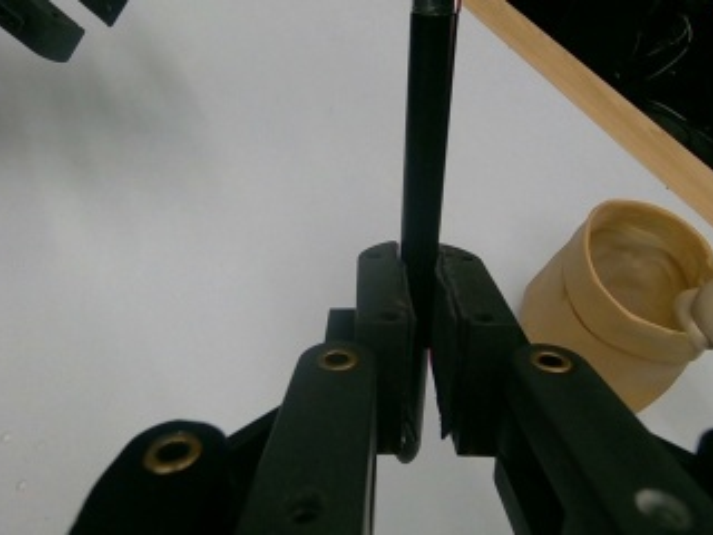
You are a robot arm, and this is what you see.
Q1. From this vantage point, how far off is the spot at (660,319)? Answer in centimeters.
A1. around 22.9cm

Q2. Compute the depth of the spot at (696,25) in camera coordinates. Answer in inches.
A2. around 58.4in

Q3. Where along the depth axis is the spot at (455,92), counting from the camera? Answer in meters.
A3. around 0.397m

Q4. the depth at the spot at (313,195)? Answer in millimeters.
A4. around 308mm

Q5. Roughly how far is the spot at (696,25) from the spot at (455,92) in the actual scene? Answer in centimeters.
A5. around 159.8cm

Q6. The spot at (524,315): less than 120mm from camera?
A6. no

